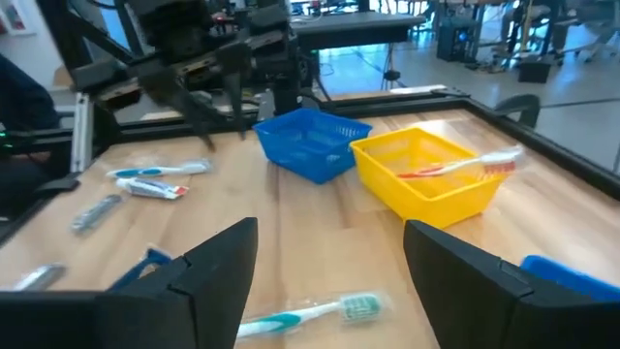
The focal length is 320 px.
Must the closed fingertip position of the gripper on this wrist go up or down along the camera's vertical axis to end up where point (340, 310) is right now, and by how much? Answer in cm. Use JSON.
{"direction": "down", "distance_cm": 9.3}

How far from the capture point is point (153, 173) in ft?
1.610

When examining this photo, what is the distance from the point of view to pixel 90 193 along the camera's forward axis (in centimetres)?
46.2

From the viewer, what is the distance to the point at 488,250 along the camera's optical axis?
0.309 meters

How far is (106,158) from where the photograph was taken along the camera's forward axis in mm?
569

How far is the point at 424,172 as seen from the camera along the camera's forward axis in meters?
0.365

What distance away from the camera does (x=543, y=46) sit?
368.9 centimetres

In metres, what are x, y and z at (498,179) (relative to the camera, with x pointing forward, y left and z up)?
(0.317, -0.193, -0.003)

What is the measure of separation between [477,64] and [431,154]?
426.4 centimetres

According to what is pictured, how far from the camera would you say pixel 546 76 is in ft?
11.526

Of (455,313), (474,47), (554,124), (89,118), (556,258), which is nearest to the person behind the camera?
(455,313)

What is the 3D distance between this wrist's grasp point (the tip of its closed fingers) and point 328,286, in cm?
19.5

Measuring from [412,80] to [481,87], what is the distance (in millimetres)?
783

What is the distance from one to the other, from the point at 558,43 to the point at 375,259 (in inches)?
185.55

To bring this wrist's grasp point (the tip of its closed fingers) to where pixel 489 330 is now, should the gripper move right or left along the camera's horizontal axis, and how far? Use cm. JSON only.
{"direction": "right", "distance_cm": 2.7}

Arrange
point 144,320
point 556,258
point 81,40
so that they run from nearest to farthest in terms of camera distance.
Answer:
point 144,320 < point 556,258 < point 81,40

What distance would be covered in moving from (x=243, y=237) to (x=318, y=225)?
0.911 feet

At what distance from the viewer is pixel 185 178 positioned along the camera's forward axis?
1.573ft

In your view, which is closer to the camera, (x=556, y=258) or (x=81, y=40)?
(x=556, y=258)

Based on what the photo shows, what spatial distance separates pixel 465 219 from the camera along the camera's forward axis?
0.350 metres

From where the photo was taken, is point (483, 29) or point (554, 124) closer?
point (554, 124)

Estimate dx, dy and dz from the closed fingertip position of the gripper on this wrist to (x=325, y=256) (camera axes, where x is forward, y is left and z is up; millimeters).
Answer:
(210, -8, -62)

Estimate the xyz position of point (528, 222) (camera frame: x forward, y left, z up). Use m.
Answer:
(0.339, -0.240, -0.050)

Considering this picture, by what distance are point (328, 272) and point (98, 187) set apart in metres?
0.388

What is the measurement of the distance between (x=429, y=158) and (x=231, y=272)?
0.396 meters

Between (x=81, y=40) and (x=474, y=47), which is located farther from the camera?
(x=474, y=47)

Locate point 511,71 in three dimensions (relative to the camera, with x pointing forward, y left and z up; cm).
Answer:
(380.4, -248.3, 128.1)
